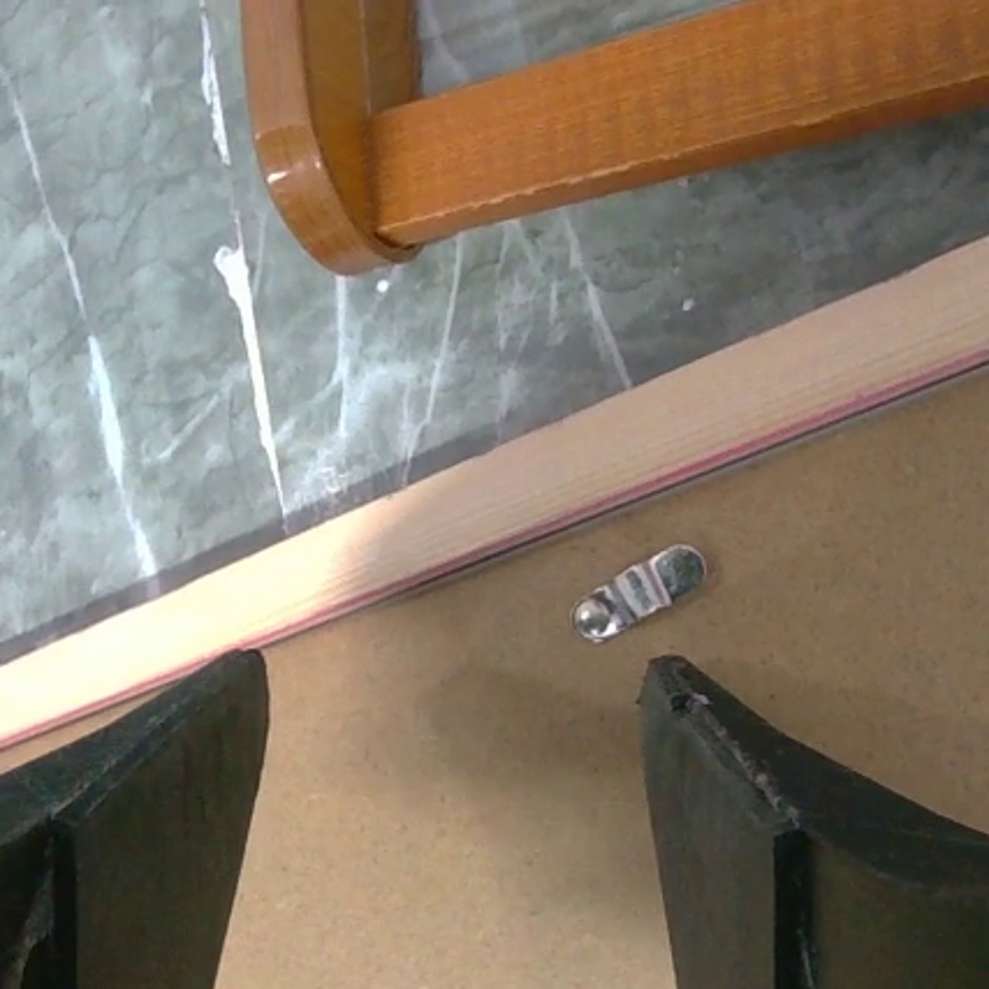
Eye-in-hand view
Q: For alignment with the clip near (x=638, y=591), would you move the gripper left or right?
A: Right.
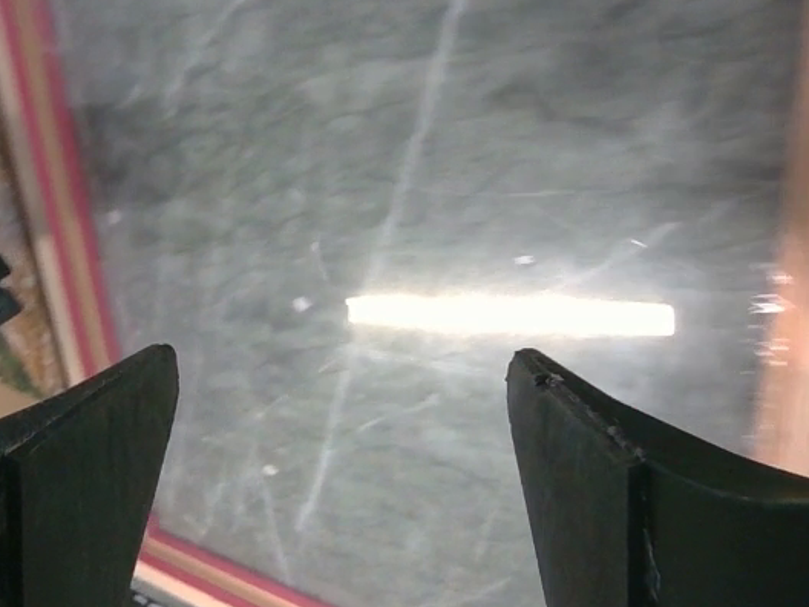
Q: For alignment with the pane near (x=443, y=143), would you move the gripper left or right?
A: Right.
